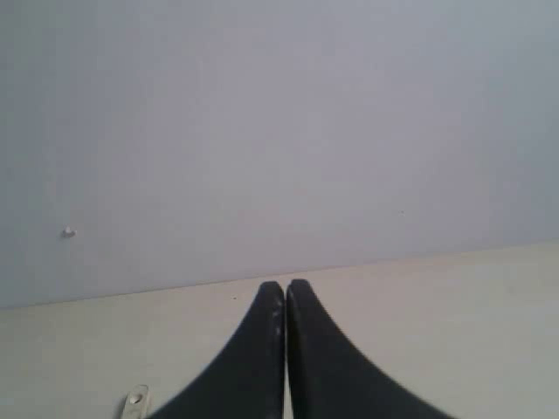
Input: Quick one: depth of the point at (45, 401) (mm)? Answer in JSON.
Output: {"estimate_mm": 499}
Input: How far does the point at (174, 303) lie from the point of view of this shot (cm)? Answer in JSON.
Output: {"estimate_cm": 67.6}
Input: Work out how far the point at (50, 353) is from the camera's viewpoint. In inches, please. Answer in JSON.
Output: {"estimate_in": 23.5}
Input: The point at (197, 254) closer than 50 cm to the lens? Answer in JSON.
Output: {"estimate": false}
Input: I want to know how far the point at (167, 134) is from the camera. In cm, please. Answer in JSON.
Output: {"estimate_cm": 64.6}
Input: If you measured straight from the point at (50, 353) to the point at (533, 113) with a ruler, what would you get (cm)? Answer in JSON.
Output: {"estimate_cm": 73.2}
